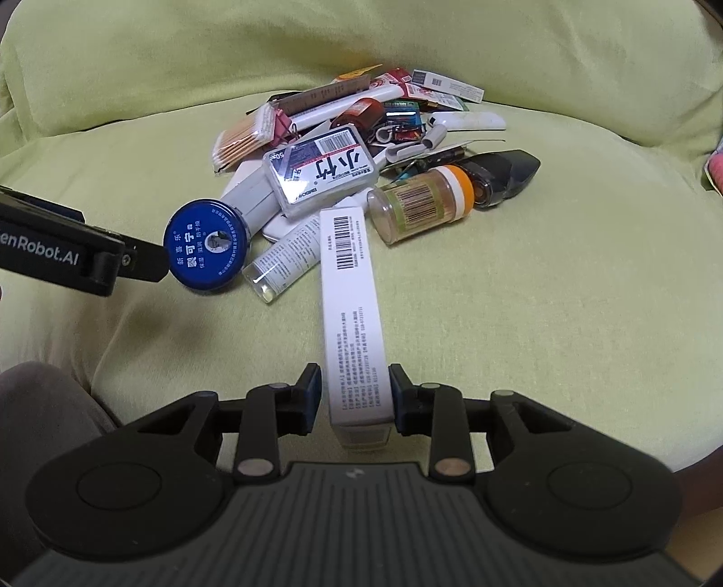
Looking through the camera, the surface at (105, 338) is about 0.21 m away.
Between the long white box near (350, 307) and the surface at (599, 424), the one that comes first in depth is the long white box near (350, 307).
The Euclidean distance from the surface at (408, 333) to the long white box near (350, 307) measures 0.09 m.
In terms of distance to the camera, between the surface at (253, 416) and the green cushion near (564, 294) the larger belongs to the green cushion near (564, 294).
